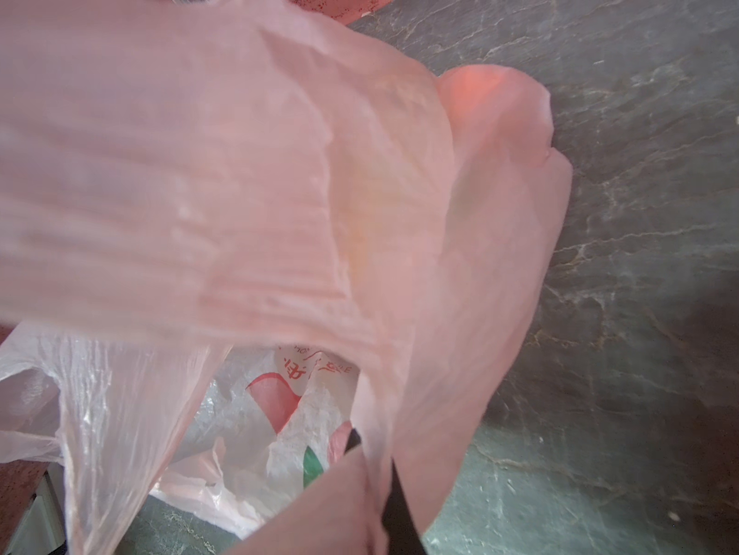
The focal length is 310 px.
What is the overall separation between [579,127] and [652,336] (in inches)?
5.69

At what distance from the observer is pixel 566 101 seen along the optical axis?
0.793 ft

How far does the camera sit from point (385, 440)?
88mm

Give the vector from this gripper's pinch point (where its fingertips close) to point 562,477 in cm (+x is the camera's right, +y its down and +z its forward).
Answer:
(10.3, 4.9, 7.1)

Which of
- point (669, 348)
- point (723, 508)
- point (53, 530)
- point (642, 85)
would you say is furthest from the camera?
point (53, 530)

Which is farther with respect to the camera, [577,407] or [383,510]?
[577,407]

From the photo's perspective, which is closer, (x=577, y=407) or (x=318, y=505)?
(x=318, y=505)

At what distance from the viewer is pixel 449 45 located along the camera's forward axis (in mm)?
342

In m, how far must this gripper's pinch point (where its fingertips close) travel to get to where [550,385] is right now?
0.139

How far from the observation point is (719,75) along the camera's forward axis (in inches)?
7.66

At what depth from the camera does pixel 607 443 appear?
0.534 feet

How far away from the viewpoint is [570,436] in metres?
0.171

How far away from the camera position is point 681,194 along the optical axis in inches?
7.22

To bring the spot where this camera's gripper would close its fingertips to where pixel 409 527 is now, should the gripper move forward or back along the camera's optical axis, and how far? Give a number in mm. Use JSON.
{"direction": "back", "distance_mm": 34}

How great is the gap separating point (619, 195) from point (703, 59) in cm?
10.0

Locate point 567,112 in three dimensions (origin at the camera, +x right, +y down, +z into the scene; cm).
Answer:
(15.1, -11.8, 23.8)

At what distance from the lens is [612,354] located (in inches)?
6.86

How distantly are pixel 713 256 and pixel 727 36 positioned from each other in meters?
0.145

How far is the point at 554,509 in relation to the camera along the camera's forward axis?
164 millimetres

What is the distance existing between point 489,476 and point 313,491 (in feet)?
0.507

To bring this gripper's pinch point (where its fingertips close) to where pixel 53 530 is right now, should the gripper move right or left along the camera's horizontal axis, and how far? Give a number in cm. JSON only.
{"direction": "left", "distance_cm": 40.5}

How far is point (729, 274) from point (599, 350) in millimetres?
68

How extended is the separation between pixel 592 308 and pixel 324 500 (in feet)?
0.609

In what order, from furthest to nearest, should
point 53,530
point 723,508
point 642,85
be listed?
point 53,530
point 642,85
point 723,508

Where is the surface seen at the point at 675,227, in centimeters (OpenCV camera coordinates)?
(17.2, -2.6, 18.0)

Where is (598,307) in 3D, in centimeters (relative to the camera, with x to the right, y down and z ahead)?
(13.3, 1.6, 18.5)
